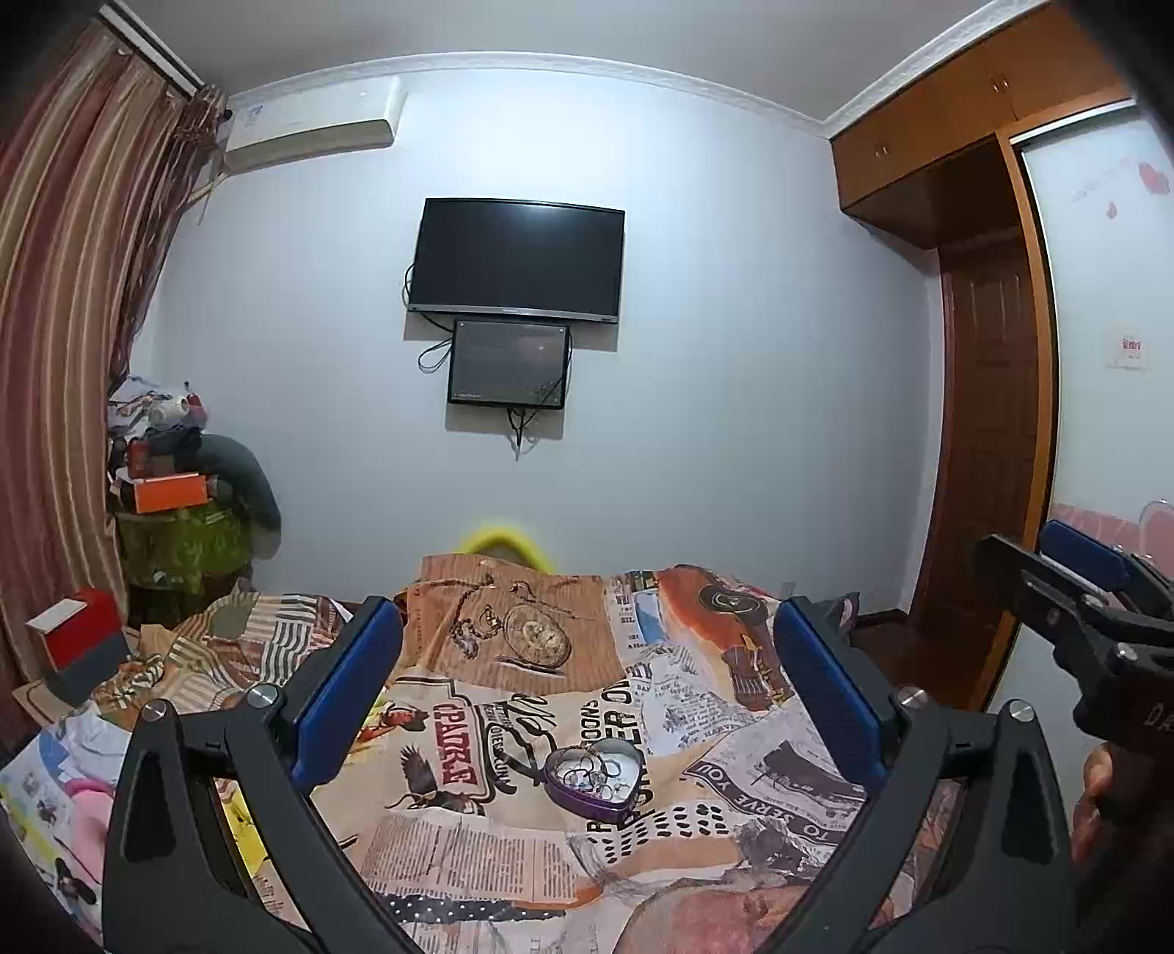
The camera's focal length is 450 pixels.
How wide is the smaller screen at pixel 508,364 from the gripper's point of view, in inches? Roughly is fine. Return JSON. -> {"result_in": 15}
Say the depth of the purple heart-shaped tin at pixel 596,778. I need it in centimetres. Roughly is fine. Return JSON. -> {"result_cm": 38}
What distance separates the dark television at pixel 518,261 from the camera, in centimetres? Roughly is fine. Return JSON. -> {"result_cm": 142}
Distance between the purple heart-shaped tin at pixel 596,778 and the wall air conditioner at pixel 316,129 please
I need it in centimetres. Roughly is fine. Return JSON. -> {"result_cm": 213}
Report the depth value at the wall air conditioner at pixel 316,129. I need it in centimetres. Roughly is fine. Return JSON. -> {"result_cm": 114}
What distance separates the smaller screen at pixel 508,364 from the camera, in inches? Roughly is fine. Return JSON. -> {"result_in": 58}
